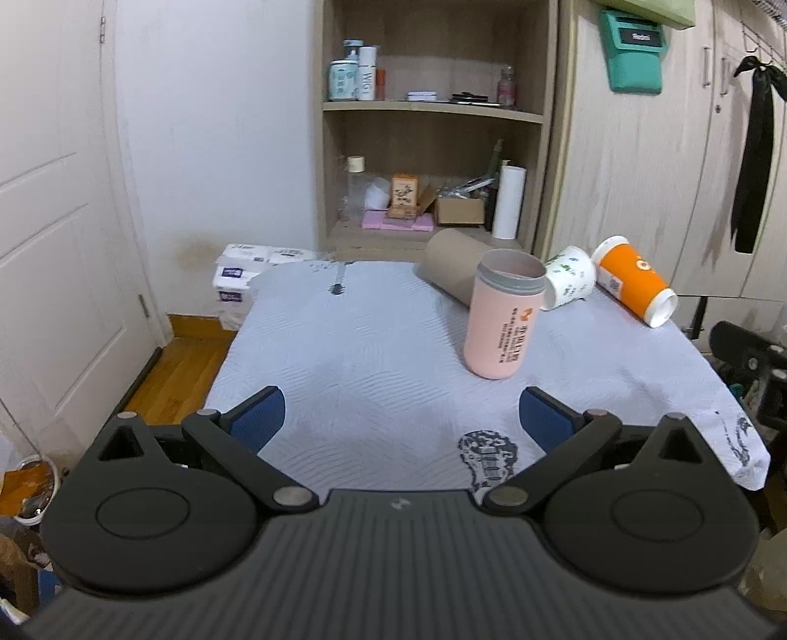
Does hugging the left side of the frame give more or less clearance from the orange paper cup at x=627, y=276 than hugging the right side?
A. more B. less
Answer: A
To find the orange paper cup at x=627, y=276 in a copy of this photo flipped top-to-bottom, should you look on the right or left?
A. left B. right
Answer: B
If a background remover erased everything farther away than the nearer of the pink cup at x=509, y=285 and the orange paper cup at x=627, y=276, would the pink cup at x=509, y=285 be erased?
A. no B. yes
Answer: A
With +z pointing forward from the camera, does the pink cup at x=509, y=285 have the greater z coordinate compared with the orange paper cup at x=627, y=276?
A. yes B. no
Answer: B
